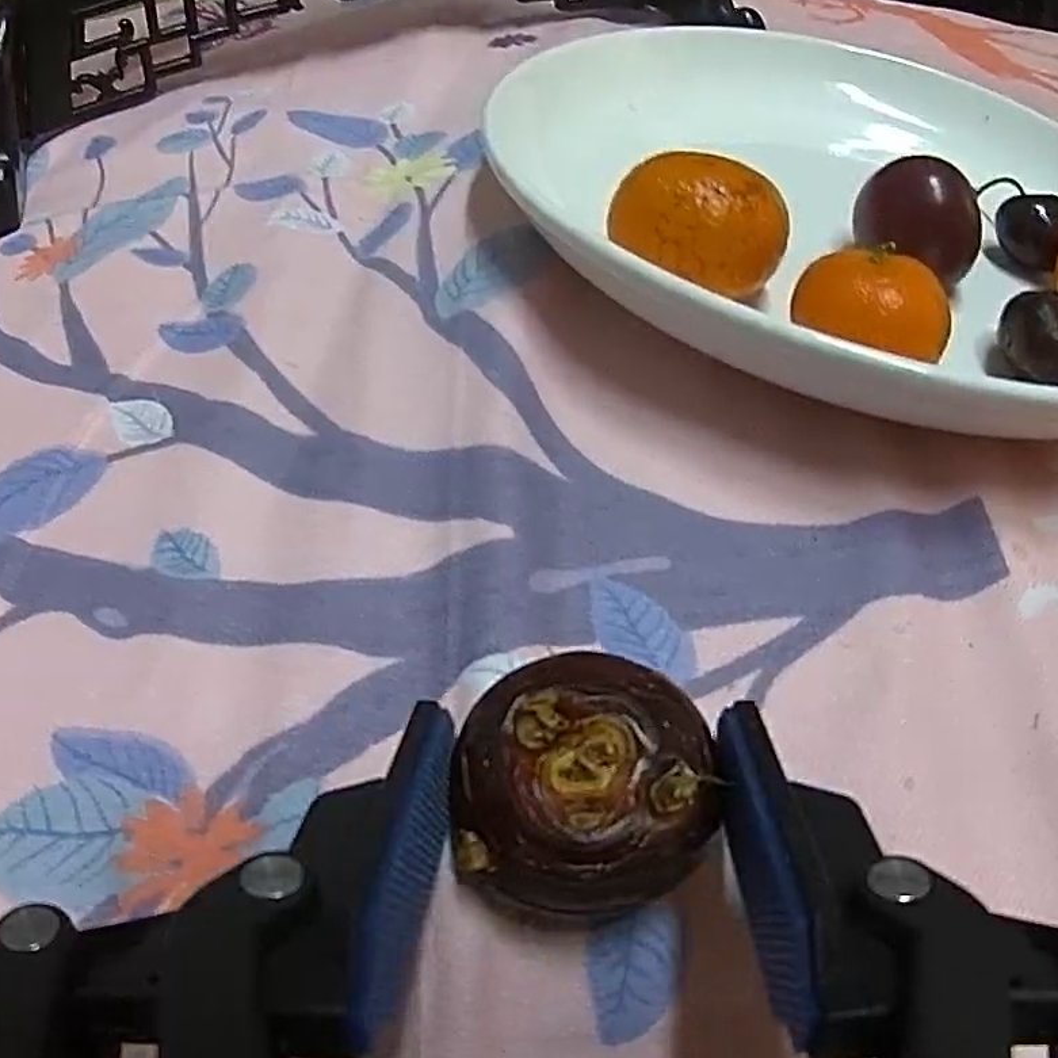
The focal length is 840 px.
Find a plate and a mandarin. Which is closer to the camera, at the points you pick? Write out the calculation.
Plate: pixel (818, 117), depth ≈ 31.1 cm
Mandarin: pixel (713, 221), depth ≈ 18.6 cm
Compare the depths: 18.6 < 31.1
Closer to the camera: mandarin
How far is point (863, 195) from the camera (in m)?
0.217
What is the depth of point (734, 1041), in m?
0.105
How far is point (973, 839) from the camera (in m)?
0.127
